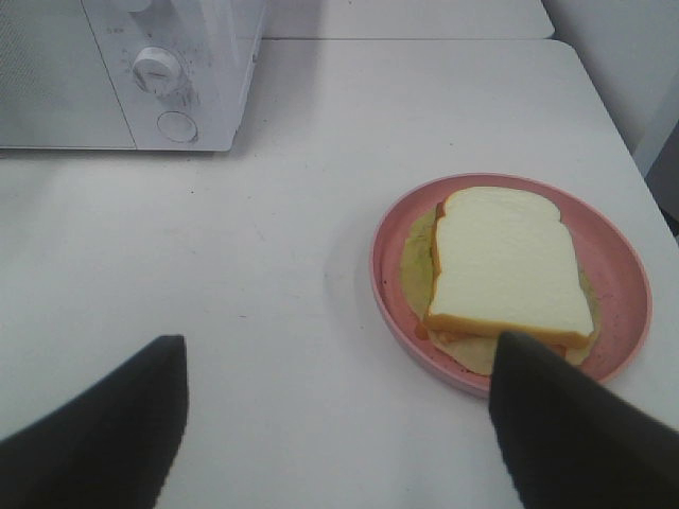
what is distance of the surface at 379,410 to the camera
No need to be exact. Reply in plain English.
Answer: It's roughly 360 millimeters from the lens.
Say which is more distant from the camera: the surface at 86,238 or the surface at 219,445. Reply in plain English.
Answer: Looks like the surface at 86,238.
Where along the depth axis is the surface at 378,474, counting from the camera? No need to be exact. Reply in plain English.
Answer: 333 millimeters.
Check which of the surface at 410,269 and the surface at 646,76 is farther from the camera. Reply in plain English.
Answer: The farther one is the surface at 646,76.
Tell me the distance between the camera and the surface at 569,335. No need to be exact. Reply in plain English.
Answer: About 350 millimeters from the camera.
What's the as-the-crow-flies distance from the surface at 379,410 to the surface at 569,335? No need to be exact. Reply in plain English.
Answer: Approximately 135 millimeters.
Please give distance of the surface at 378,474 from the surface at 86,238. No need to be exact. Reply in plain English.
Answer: Looks like 317 millimeters.
